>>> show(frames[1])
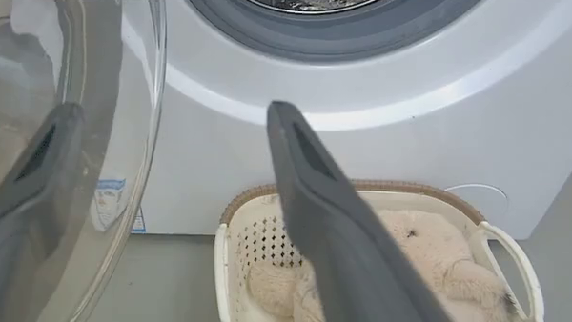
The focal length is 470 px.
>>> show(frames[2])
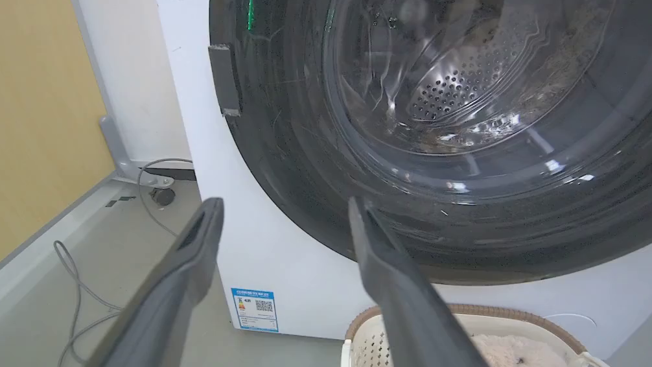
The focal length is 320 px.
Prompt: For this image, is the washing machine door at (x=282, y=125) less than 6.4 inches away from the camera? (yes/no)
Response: No.

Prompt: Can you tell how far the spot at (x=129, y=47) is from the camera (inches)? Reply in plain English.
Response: About 31.7 inches.

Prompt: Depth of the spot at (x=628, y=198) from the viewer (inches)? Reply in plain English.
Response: I'd say 12.9 inches.

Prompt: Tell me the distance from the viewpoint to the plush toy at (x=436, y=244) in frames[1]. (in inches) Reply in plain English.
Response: About 21.5 inches.

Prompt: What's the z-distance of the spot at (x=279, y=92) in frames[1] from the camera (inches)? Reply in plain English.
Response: Roughly 20.6 inches from the viewpoint.

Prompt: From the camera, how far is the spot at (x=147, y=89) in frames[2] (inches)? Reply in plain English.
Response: 34.2 inches, roughly.

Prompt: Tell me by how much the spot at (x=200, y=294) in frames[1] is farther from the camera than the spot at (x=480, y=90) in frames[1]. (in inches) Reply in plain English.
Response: Depth difference is 4.9 inches.

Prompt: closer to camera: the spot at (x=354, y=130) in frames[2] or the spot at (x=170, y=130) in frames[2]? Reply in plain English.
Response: Closer: the spot at (x=354, y=130) in frames[2]

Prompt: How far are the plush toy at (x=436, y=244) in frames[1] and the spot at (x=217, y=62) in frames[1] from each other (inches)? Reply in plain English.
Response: Roughly 11.7 inches in a straight line.

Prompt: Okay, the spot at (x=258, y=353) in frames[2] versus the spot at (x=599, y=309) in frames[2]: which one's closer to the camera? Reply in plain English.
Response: The spot at (x=599, y=309) in frames[2], I think.

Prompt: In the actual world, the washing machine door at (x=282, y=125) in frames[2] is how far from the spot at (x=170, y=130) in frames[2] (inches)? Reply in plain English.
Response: Estimated: 30.7 inches.

